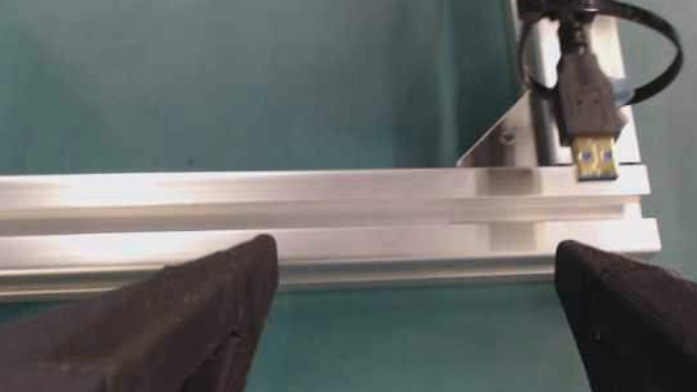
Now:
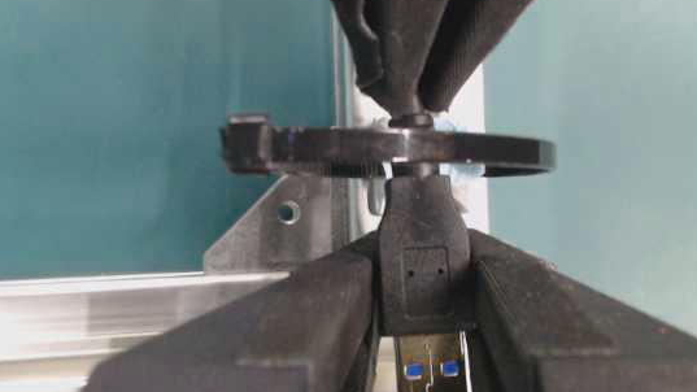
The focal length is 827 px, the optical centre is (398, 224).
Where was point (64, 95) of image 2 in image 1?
[339, 94]
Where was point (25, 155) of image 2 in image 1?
[316, 128]
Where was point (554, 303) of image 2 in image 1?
on the gripper
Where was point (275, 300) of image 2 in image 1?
on the gripper
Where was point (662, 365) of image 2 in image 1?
on the gripper
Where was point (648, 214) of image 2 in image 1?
out of view
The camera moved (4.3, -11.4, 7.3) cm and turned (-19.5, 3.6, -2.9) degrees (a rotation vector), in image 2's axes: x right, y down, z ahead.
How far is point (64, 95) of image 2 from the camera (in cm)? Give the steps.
Match in image 1: (339, 94)
Lens distortion: small
Without the rotation = (339, 94) rotated by (19.5, -3.6, 2.9) degrees = (291, -231)
Disparity in y = -231 - 95 = -326 px
Pixels from centre = -231 - 224 = -455 px
Depth = (focal length * move down - pixels from centre * move ahead) / disparity = (827 * (-11.4) - (-455) * 7.3) / (-326) = (-9427.8 - (-3321.5)) / (-326) = -6106.3 / (-326) = 18.7 cm
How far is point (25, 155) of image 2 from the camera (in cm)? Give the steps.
Match in image 1: (316, 128)
Lens distortion: small
Without the rotation = (316, 128) rotated by (19.5, -3.6, 2.9) degrees = (264, -190)
Disparity in y = -190 - 155 = -345 px
Pixels from centre = -190 - 224 = -414 px
Depth = (focal length * move down - pixels from centre * move ahead) / disparity = (827 * (-11.4) - (-414) * 7.3) / (-345) = (-9427.8 - (-3022.2)) / (-345) = -6405.6 / (-345) = 18.6 cm
